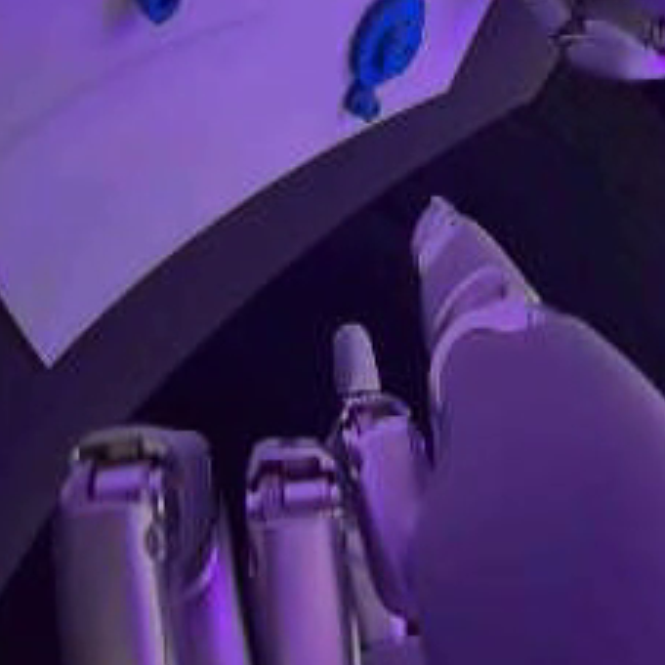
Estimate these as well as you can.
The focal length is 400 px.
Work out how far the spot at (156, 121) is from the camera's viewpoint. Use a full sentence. The distance between the lens and the spot at (156, 121) is 0.168 metres.
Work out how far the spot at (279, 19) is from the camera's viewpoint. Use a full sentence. The distance between the lens and the spot at (279, 19) is 0.180 metres.
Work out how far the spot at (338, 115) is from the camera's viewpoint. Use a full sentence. The distance between the lens and the spot at (338, 115) is 0.285 metres.
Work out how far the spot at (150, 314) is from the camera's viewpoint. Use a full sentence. The distance between the lens and the spot at (150, 314) is 0.268 metres.
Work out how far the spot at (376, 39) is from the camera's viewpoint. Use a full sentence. The distance between the lens and the spot at (376, 39) is 0.230 metres.
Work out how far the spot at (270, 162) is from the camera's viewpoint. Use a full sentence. The distance between the lens and the spot at (270, 162) is 0.265 metres.
